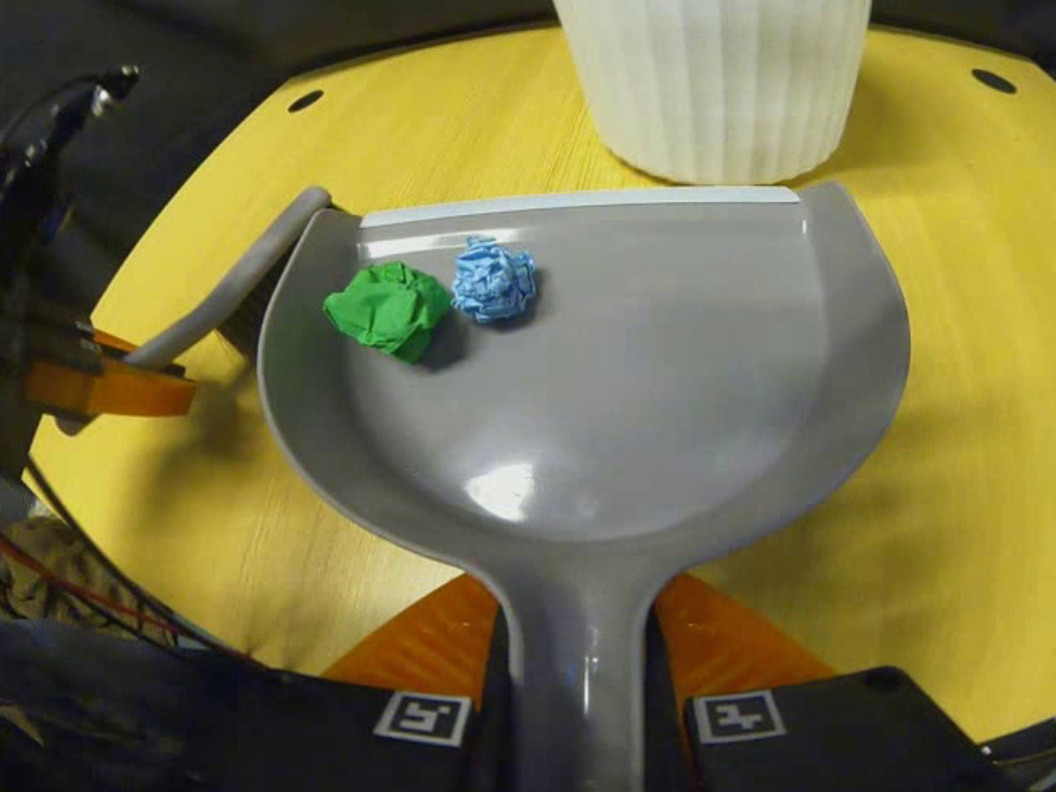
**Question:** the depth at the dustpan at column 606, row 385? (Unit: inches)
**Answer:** ~6.4 in

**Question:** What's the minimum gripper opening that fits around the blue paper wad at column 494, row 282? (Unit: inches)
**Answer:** ~1.1 in

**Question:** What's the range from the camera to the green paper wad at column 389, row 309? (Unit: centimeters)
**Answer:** ~17.0 cm

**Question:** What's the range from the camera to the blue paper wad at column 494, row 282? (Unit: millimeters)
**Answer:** ~171 mm

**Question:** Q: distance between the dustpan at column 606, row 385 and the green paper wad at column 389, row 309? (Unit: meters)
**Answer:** ~0.080 m

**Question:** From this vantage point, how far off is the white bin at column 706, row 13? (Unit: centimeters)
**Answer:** ~16.7 cm

